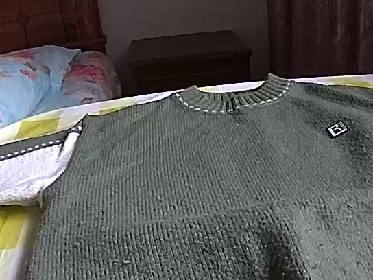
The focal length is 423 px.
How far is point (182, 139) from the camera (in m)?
0.445
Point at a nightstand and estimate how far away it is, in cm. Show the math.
Position in the image: (190, 59)
Endpoints: (123, 69), (250, 53)
Apparent size = sqrt((250 - 123)^2 + (69 - 53)^2) = 128 px
Actual size: about 49.1 cm
Distance from the camera = focal length * actual size / apparent size = 423 * 49.1 / 128 = 162.3 cm
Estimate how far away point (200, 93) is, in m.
0.528
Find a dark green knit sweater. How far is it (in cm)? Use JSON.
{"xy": [235, 262], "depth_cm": 27.6}
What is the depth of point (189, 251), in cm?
29.3
